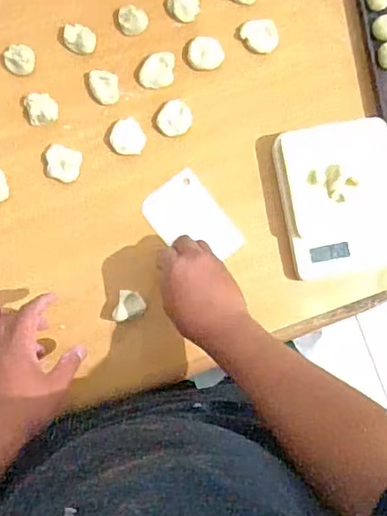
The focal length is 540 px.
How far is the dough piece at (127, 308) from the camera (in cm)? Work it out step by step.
Opposite edges: (113, 309), (146, 309)
Physical size: about 3.8 cm
Apparent size = 146 - 113 = 33 px
Depth = focal length * physical size / apparent size = 540 * 3.8 / 33 = 62.2 cm
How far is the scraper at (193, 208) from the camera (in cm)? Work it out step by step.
Opposite edges: (163, 183), (225, 260)
Physical size: about 11.7 cm
Apparent size = sqrt((225 - 163)^2 + (260 - 183)^2) = 99 px
Depth = focal length * physical size / apparent size = 540 * 11.7 / 99 = 63.8 cm
